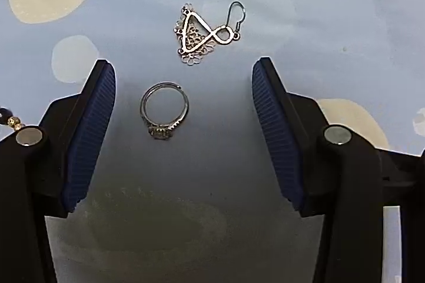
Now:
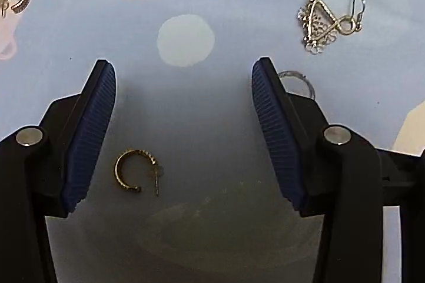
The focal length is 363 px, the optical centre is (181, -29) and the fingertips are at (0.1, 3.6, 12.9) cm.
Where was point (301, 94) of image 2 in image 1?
[177, 104]
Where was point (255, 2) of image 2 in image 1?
[136, 19]
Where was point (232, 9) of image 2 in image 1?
[115, 27]
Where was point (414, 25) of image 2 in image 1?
[300, 29]
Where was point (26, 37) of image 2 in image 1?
out of view
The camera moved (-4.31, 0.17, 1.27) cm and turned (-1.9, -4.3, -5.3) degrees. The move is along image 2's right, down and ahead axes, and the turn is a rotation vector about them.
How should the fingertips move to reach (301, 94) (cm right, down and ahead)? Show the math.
Match in image 1: (177, 104)
Lens distortion: too large to triangulate
Depth by eye ≈ 13.1 cm
Right of the camera ≈ 4.7 cm
Down from the camera ≈ 4.8 cm
Offset = (right, down, depth) - fingertips = (4.7, 4.8, 13.1) - (0.1, 3.6, 12.9) = (4.6, 1.2, 0.2) cm
Between the fingers? maybe
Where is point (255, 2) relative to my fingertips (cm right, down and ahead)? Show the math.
Match in image 1: (136, 19)
Lens distortion: small
Without the rotation = (136, 19) rotated by (1.9, 4.3, 5.3) degrees = (160, 3)
Shift in x = 160 - 255 = -95 px
Pixels from centre = 160 - 181 = -21 px
Depth = (focal length × move right - pixels from centre × move ahead) / shift = (363 × (-4.31) - (-21) × 1.27) / (-95) = (-1564.53 - (-26.67)) / (-95) = -1537.86 / (-95) = 16.2 cm
Right of the camera = (x - centre x) × depth / focal length = (255 - 181) × 16.2 / 363 = 3.3 cm
Down from the camera = (y - centre y) × depth / focal length = (2 - (-29)) × 16.2 / 363 = 1.4 cm
Offset = (right, down, depth) - fingertips = (3.3, 1.4, 16.2) - (0.1, 3.6, 12.9) = (3.2, -2.2, 3.3) cm
Between the fingers? no
